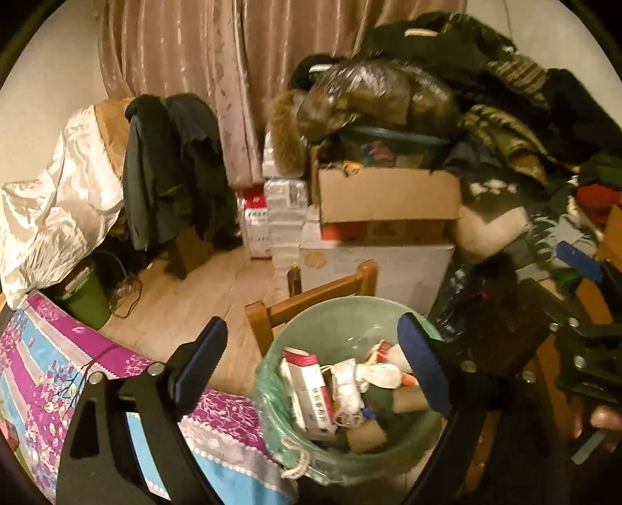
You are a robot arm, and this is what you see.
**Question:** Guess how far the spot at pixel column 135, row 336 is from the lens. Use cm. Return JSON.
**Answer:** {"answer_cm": 89.3}

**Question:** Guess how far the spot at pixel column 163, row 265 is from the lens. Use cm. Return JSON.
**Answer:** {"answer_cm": 139.0}

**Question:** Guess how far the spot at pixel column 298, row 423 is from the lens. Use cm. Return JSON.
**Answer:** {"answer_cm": 23.5}

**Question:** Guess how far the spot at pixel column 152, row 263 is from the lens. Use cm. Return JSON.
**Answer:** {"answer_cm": 140.5}

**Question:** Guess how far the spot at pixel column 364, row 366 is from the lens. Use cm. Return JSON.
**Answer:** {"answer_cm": 32.0}

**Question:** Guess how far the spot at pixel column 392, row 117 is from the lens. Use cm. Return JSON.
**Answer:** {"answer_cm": 44.5}

